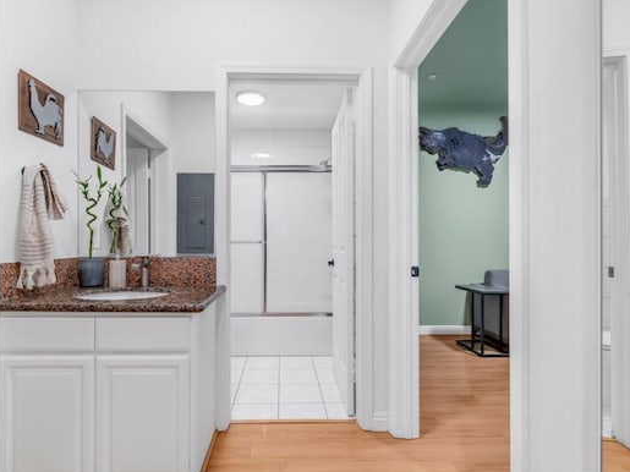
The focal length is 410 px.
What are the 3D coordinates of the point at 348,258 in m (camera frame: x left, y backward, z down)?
(-0.20, -2.53, 0.14)

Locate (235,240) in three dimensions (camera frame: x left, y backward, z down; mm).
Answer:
(911, -4677, 50)

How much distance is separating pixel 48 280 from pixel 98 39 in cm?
136

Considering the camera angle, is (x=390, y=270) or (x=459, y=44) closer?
(x=390, y=270)

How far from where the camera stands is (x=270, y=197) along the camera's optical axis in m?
4.69

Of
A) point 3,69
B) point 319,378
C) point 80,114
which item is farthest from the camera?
point 319,378

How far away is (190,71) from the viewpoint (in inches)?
90.1

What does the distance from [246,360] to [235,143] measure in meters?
2.40

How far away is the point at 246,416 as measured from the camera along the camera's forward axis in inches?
97.0

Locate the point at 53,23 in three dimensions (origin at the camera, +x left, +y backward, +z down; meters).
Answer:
(1.30, -1.99, -1.05)

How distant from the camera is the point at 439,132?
4597 millimetres

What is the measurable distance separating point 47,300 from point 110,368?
40cm

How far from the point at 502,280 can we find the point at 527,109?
352 centimetres

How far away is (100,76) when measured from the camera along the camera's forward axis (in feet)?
7.37

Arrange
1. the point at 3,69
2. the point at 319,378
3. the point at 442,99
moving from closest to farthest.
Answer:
the point at 3,69
the point at 319,378
the point at 442,99

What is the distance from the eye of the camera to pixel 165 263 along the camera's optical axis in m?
2.31

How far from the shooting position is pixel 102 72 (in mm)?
2248

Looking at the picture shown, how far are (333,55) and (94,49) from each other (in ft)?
4.35

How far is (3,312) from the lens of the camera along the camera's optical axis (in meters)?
1.54

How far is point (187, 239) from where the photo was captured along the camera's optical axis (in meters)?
2.33

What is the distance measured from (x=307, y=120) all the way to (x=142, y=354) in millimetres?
3349

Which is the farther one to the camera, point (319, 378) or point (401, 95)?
point (319, 378)

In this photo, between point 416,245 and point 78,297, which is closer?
point 78,297
